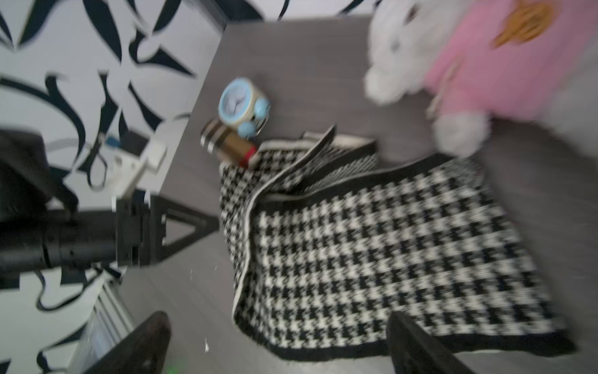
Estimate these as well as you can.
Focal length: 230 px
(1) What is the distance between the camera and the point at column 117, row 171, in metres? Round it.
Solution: 0.25 metres
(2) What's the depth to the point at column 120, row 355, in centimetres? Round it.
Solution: 7 centimetres
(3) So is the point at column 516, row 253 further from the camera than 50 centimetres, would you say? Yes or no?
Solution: no
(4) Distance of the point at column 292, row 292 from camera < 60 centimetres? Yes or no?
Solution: yes
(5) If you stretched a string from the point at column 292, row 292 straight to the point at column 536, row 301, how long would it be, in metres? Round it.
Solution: 0.25 metres
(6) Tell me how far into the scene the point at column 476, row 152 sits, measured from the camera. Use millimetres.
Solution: 283 millimetres
